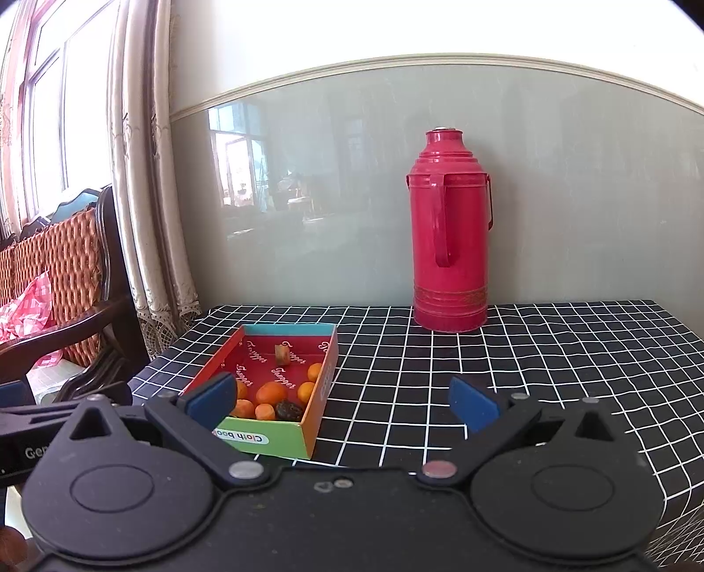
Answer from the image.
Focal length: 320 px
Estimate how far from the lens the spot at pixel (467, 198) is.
477 millimeters
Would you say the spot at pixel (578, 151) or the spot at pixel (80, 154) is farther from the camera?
the spot at pixel (80, 154)
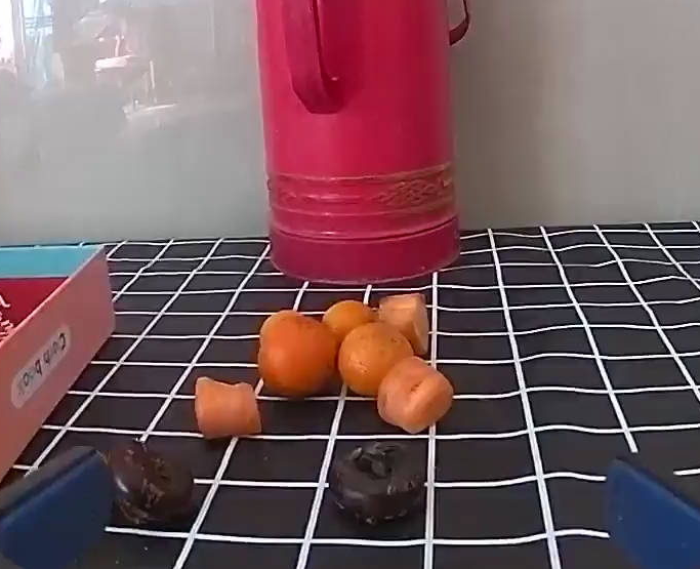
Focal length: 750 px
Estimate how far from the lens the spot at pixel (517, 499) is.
288 millimeters
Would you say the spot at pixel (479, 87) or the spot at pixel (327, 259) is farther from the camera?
the spot at pixel (479, 87)
